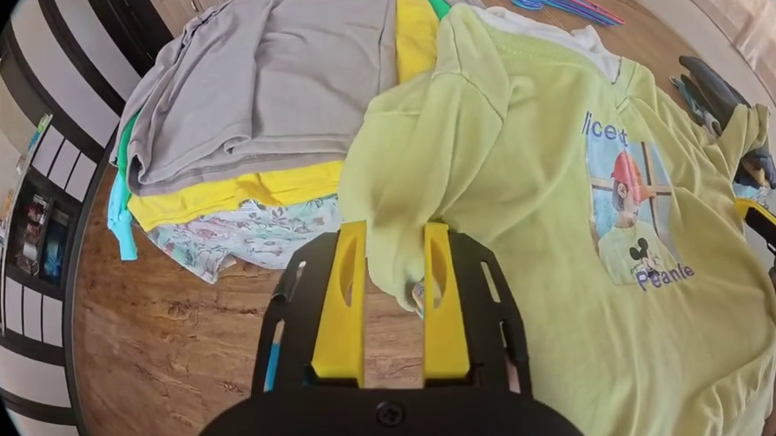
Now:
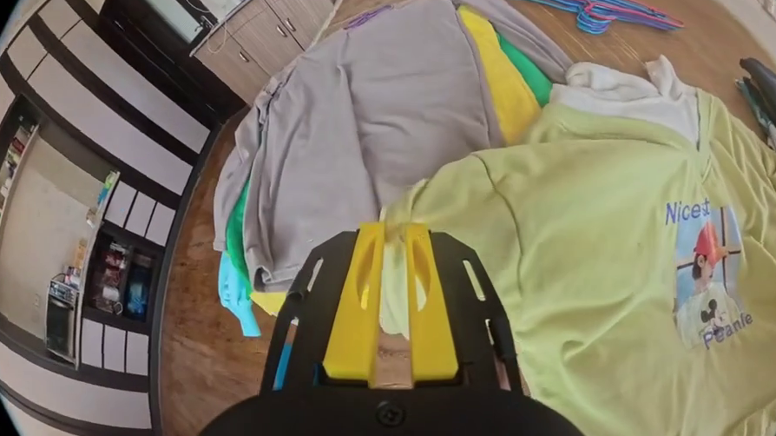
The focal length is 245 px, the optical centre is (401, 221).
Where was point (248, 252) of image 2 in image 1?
[130, 146]
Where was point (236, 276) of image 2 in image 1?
[120, 185]
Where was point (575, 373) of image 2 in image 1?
hidden
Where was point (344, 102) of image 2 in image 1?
[260, 19]
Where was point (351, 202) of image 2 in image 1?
[233, 90]
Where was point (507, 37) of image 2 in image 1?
out of view
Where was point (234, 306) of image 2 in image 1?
[115, 222]
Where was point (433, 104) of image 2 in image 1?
[339, 21]
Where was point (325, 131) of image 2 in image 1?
[234, 43]
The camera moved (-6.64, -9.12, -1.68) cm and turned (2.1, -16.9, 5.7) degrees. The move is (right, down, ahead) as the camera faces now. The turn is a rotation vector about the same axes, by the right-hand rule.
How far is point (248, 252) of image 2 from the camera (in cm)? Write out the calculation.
Match in image 1: (130, 146)
Lens distortion: too large to triangulate
Estimated depth ≈ 27.7 cm
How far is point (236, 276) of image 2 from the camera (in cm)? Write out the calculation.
Match in image 1: (120, 185)
Lens distortion: too large to triangulate
Estimated depth ≈ 34.5 cm
